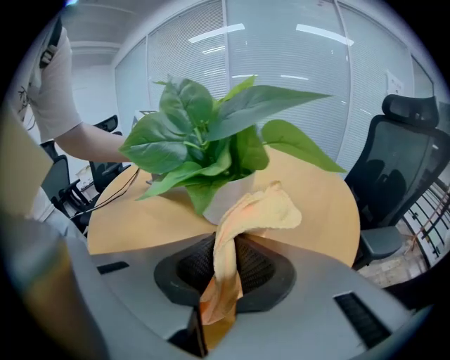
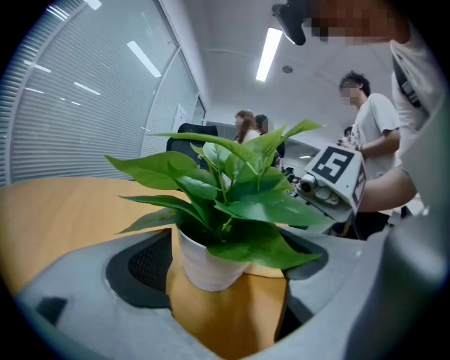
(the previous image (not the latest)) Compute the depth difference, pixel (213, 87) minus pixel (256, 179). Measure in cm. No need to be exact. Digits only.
51
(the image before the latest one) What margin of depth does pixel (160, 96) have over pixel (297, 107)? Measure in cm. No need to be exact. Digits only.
30
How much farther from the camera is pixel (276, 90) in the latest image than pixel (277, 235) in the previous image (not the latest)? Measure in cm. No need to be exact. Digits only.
237
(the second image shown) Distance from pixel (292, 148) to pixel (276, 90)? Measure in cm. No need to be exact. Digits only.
221
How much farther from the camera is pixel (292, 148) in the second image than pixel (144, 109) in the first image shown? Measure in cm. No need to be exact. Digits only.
252
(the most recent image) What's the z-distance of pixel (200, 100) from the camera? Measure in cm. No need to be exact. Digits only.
239
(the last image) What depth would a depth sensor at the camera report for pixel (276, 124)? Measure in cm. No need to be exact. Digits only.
300
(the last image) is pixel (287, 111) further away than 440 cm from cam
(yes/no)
No
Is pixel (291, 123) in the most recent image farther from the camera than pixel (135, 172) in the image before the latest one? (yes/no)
Yes
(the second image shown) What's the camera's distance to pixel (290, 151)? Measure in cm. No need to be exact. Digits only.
377
